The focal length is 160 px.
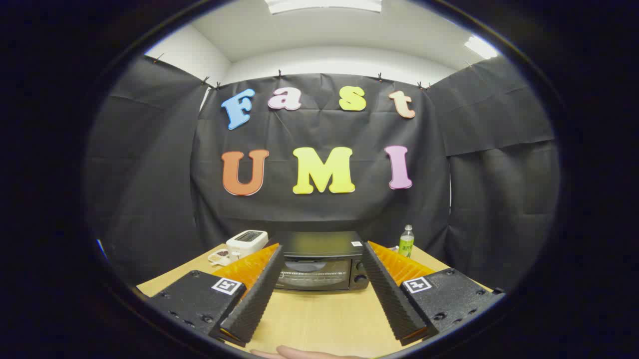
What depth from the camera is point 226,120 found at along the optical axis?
959mm

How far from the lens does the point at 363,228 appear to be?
876mm

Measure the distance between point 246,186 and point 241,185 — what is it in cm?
3.2

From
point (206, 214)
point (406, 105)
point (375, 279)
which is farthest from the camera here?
point (406, 105)

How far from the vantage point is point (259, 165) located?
3.004ft

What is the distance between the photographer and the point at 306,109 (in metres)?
1.005

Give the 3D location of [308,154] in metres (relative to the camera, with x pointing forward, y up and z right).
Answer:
(0.954, 0.217, -0.094)

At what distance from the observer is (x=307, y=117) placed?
0.995 meters

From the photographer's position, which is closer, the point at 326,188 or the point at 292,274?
the point at 292,274

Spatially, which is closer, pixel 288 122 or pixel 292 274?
pixel 292 274

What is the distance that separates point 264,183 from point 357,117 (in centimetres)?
78.9

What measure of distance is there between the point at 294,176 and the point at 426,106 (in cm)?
124.5

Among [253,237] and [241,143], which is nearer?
[253,237]

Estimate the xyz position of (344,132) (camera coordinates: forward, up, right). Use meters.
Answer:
(1.003, 0.400, 0.134)

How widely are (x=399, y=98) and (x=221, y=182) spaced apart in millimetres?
1499

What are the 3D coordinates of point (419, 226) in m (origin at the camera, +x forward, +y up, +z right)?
(0.891, -0.298, 0.608)

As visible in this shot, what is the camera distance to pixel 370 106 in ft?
3.434

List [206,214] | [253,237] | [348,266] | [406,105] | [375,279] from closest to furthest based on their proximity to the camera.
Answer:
[375,279]
[348,266]
[253,237]
[206,214]
[406,105]

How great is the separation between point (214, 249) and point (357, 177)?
0.948m

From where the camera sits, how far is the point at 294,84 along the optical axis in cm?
104.8

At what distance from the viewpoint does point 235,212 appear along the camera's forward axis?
2.790ft

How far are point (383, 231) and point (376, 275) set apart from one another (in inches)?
34.71

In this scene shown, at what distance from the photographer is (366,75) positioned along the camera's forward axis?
1.113 metres
